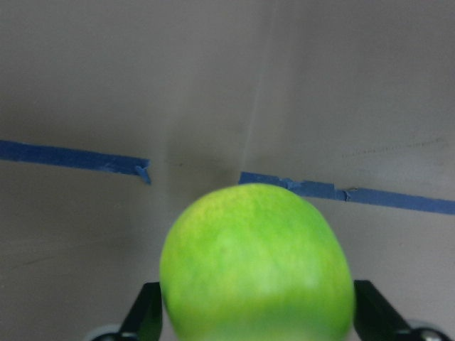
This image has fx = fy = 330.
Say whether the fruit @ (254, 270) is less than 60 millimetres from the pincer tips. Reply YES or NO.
YES
